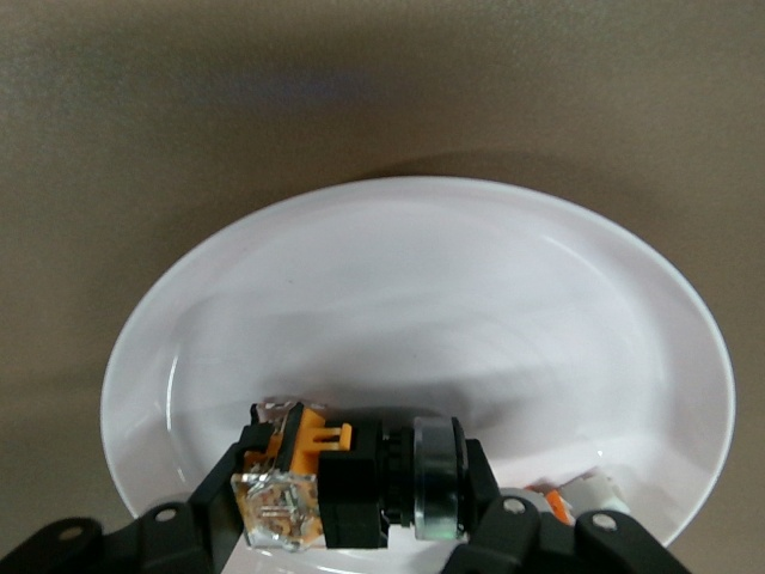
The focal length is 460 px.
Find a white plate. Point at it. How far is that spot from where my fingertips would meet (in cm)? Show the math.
Where the fingertips would meet: pixel (354, 457), depth ≈ 16.4 cm
White plate: pixel (495, 305), depth ≈ 13.1 cm
Ahead = object depth − fingertip depth = 13.1 − 16.4 = -3.3 cm
Right of the fingertips ≈ 4.2 cm
Down from the fingertips ≈ -5.5 cm
Straight-line distance = √(ahead² + right² + down²) = √((-3.3)² + 4.2² + (-5.5)²) = 7.7 cm
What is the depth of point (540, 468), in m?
0.162
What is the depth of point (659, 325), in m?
0.130
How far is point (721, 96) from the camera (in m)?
0.109
